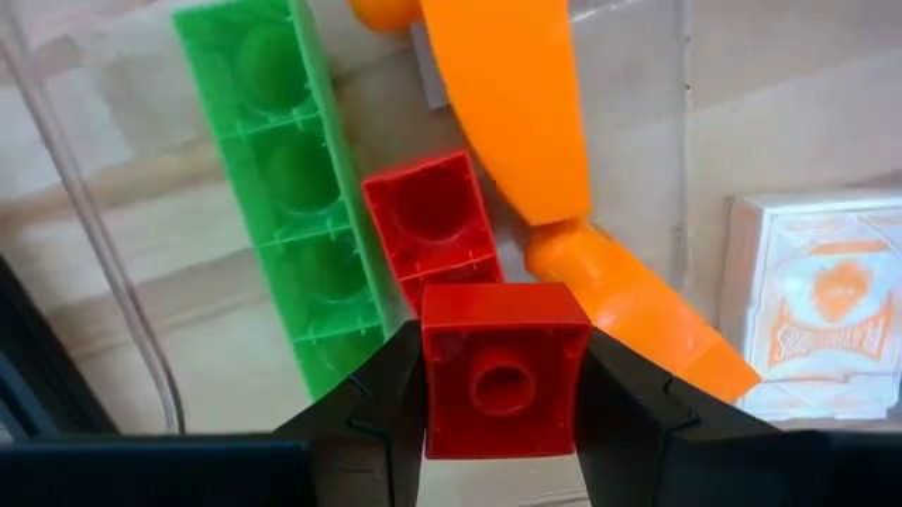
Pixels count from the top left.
Where should a text box go to avoid covering the long green plastic block at (251,47), right or left?
(1) left
(2) right
Answer: 2
Turn the image a quarter turn counterclockwise. Which of the small red plastic block at (505,330) or the long green plastic block at (251,47) would then be further left?
(1) the small red plastic block
(2) the long green plastic block
Answer: 2
If the small red plastic block at (505,330) is nudged a bit to the right in the camera view, does the horizontal gap between it and the long green plastic block at (251,47) shrink?
(1) no
(2) yes
Answer: 1
In a depth visualization where nearer surfaces are drawn brighter, which would appear darker, the small red plastic block at (505,330) or the long green plastic block at (251,47)?
(1) the long green plastic block
(2) the small red plastic block
Answer: 1
